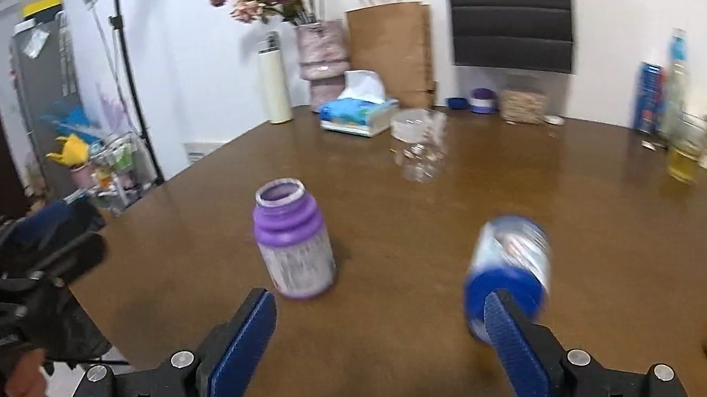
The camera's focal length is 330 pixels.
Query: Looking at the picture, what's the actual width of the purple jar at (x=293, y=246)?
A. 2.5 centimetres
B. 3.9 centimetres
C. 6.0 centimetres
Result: C
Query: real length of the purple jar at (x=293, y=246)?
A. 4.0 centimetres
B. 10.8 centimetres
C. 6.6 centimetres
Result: B
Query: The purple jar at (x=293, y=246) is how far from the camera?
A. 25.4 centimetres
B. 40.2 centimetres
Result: A
